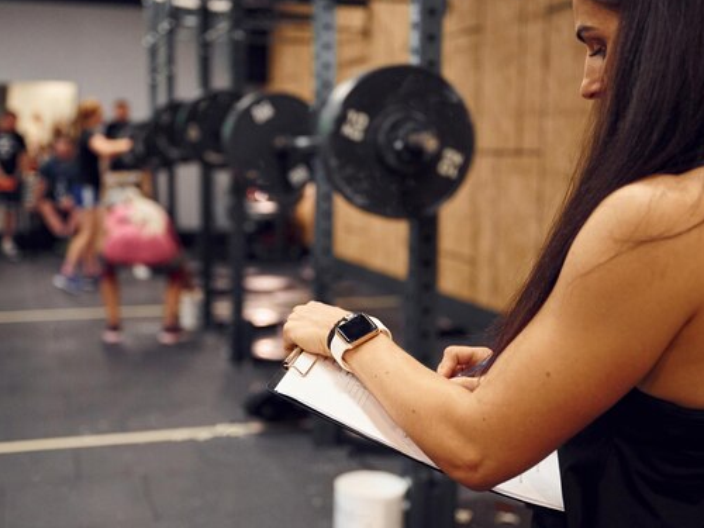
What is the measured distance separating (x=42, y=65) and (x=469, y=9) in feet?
20.2

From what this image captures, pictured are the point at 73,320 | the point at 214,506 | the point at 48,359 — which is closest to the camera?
the point at 214,506

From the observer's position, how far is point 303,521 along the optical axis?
2.65 meters

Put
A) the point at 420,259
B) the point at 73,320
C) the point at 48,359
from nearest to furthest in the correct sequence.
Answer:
1. the point at 420,259
2. the point at 48,359
3. the point at 73,320

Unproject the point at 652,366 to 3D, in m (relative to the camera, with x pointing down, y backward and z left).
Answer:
(0.09, -0.73, -0.25)

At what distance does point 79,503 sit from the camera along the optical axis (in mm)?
2773

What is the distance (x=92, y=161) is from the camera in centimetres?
682

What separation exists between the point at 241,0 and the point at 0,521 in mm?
2744

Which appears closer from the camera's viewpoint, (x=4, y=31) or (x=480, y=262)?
(x=480, y=262)

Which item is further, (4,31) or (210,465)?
(4,31)

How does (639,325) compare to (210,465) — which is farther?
(210,465)

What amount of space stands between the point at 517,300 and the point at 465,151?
1442mm

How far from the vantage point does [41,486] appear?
2905mm

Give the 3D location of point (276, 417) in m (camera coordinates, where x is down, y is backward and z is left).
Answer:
(0.62, -3.56, 0.30)

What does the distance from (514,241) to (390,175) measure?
2892 millimetres

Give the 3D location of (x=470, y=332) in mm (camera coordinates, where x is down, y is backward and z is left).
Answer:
(422, -5355, -729)

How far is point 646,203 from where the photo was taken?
2.29 ft

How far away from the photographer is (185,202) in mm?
10410

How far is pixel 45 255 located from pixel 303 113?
252 inches

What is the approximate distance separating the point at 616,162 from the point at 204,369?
12.7 ft

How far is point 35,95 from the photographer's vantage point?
9969 millimetres

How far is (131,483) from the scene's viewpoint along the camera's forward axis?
9.66 ft

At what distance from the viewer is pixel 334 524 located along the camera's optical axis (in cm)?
245
